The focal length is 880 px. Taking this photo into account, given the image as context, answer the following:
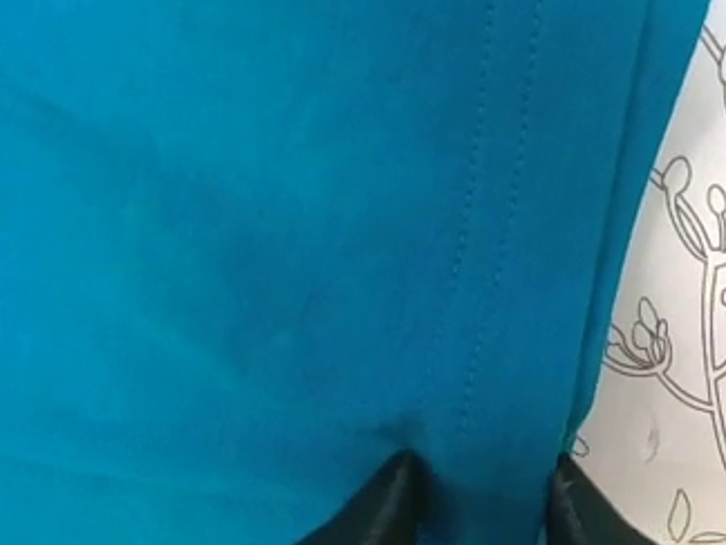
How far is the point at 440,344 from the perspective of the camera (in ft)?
0.461

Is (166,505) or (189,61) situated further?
(166,505)

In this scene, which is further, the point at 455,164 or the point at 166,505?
the point at 166,505

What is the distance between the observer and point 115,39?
0.139 meters

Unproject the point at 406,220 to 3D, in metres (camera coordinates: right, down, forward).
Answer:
(0.007, -0.008, 0.138)

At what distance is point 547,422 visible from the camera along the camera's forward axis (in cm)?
13.9

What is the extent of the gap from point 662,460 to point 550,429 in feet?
0.079

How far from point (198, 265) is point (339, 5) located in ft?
0.149

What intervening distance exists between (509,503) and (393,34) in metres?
0.076

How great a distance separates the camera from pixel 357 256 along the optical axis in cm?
14.1

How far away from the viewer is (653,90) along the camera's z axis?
12.8 centimetres

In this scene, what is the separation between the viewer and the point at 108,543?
0.532 ft

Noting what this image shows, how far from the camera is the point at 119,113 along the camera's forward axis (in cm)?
14.1

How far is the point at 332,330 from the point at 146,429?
0.123 ft

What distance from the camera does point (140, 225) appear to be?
14.5 cm

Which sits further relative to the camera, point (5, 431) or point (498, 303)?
point (5, 431)

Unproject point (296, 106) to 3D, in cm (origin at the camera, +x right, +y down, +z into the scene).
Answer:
(-0.9, -2.4, 13.7)

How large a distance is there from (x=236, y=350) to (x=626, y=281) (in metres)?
0.065

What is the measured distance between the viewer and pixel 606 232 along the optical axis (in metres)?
0.133

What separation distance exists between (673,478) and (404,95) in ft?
0.261

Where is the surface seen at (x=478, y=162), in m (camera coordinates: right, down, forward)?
(0.018, -0.016, 0.134)
